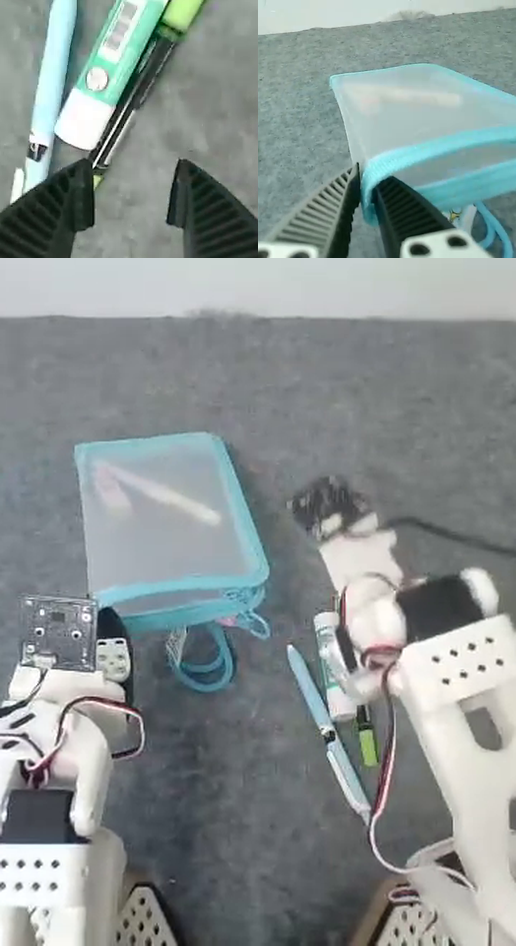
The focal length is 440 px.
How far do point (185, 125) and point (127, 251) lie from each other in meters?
0.068

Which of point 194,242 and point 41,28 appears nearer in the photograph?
point 194,242

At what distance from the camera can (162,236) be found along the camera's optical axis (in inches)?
8.53

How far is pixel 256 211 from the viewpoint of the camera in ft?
0.706

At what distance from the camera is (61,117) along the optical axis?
0.188 m

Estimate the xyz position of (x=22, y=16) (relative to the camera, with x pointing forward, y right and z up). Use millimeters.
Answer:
(188, -46, 48)

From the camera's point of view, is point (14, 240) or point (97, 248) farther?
point (97, 248)

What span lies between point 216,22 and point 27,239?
13.1cm

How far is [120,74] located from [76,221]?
0.074m

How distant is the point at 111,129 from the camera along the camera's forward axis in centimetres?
19.0

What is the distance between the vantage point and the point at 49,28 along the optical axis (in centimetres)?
18.4

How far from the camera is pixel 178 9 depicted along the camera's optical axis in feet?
0.589

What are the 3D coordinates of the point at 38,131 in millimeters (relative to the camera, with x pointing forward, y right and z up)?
(192, -39, -1)

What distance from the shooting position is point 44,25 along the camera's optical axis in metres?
0.190

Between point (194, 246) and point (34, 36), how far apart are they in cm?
12.6

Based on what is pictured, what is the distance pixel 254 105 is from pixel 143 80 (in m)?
0.055

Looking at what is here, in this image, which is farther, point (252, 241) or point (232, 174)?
point (232, 174)

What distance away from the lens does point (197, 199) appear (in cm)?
11.5

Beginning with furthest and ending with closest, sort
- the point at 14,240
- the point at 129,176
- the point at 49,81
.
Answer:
1. the point at 129,176
2. the point at 49,81
3. the point at 14,240

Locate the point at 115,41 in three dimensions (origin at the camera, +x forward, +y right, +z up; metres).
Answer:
(0.176, -0.005, 0.035)

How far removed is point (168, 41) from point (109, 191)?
0.075 m

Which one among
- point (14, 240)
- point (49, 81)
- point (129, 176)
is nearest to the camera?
point (14, 240)

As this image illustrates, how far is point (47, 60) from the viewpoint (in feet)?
0.611
